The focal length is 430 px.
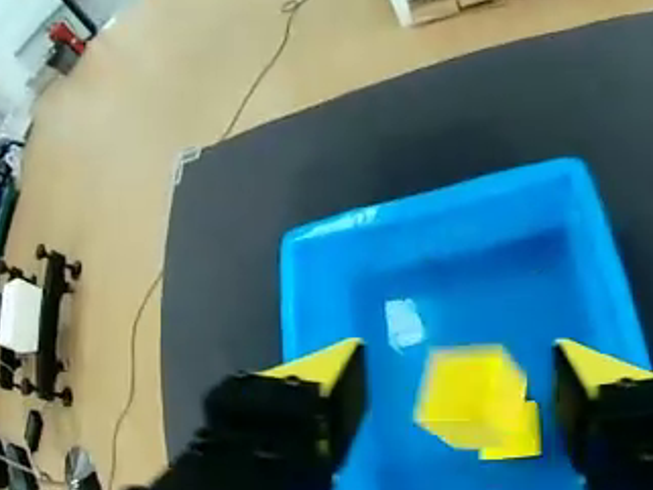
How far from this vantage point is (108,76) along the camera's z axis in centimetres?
236.2

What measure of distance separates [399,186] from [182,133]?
159.7 cm

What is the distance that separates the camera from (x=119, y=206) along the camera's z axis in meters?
1.762

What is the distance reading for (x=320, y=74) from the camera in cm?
143.8

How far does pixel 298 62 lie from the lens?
1517mm

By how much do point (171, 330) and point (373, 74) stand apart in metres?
1.193

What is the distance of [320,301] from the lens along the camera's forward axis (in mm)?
259

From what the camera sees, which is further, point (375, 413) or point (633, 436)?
point (375, 413)

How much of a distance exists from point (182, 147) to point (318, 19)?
2.468 feet

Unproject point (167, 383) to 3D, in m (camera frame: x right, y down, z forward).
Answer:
(-0.147, 0.122, 0.351)

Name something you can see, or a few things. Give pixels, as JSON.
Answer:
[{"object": "yellow cube", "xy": [466, 389]}]

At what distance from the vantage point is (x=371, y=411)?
0.847 ft

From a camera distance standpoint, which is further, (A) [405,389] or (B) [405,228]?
(A) [405,389]

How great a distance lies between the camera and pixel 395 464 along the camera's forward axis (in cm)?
24.0

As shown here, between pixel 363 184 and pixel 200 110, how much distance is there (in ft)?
5.127

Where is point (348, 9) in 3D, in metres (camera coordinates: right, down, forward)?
(0.043, -0.916, 1.510)

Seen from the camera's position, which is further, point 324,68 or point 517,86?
point 324,68

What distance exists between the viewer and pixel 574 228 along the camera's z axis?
20.3 centimetres
